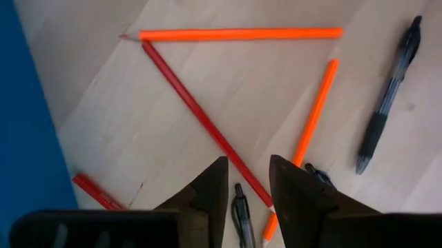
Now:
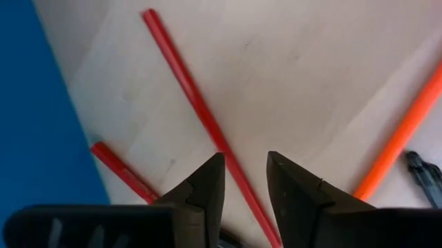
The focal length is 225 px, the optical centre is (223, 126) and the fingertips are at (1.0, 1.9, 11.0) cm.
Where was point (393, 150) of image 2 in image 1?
[297, 162]
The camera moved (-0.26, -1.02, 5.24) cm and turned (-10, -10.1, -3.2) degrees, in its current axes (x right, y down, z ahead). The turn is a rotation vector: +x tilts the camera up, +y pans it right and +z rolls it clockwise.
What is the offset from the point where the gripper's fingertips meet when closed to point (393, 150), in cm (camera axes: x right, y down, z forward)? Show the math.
Same point in image 1: (297, 162)
Lens distortion: small
Corrected for the turn = (297, 162) rotated by (10, 10.1, 3.2) degrees = (341, 129)
Shift in x = 341 − 393 = -52 px
Pixels from centre = 341 − 223 = 118 px
Depth = (focal length × move right − pixels from centre × move ahead) ÷ shift = (225 × (-0.26) − 118 × 5.24) ÷ (-52) = (-58.5 − 618.32) ÷ (-52) = -676.82 ÷ (-52) = 13.0 cm
Right of the camera ≈ 10.0 cm
Down from the camera ≈ 1.4 cm
From the fingertips = (right, down, depth) − fingertips = (10.0, 1.4, 13.0) − (1.0, 1.9, 11.0) = (9.0, -0.5, 2.0) cm
Would closing now pinch that exact spot? no
